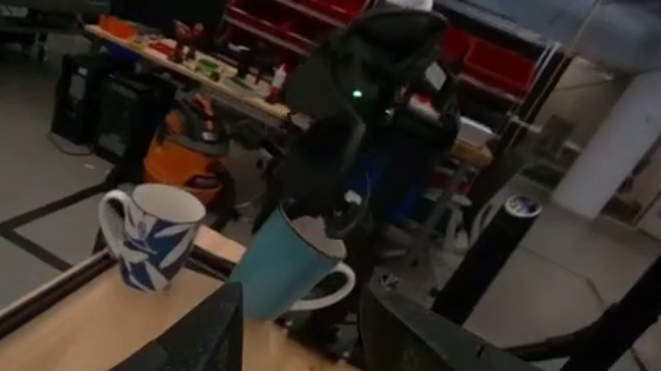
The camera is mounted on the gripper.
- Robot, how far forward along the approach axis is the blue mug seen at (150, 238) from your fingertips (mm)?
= 370
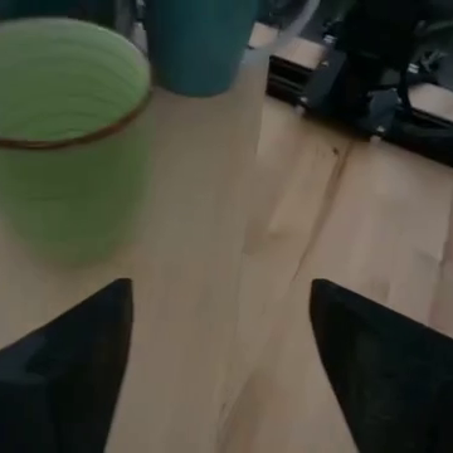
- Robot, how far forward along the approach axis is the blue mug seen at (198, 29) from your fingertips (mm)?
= 219
